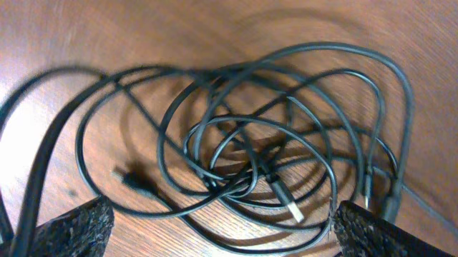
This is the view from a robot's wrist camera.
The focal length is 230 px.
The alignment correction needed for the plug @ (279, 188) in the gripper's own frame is 31 millimeters to the right and 23 millimeters down.
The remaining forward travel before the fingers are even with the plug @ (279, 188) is 40 millimeters.
